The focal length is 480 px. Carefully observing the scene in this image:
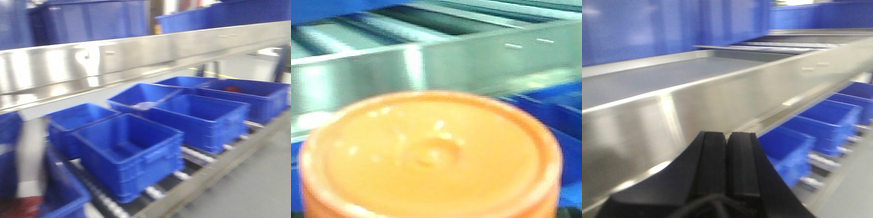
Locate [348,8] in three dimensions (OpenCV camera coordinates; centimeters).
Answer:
(-18.3, -21.2, 101.5)

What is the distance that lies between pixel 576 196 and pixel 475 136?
3.404ft

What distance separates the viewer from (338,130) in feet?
0.31

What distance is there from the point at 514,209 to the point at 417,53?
1.990 feet

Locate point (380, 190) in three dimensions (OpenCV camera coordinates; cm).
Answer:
(-0.9, 1.3, 7.9)

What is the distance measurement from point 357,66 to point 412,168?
0.57m

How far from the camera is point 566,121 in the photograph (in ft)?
4.99

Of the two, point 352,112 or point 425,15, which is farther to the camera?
point 425,15

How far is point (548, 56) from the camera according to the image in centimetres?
78.7

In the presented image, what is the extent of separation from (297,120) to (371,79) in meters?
0.11

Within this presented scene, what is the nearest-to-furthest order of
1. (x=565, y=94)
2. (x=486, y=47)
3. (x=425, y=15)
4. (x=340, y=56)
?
(x=340, y=56)
(x=486, y=47)
(x=425, y=15)
(x=565, y=94)

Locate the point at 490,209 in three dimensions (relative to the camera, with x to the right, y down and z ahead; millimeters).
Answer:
(8, 15, 74)

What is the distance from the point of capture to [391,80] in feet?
2.18

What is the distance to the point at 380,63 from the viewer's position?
65.1 cm

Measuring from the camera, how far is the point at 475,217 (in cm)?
7.3

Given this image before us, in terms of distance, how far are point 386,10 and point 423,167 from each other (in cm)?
99.5

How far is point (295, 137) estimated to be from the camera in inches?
23.48

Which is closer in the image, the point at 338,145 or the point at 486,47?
the point at 338,145

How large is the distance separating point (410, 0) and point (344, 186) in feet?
3.43

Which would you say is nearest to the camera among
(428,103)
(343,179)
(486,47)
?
(343,179)

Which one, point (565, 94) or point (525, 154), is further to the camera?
point (565, 94)

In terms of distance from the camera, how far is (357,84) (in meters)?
0.64

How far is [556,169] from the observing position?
8.3 cm
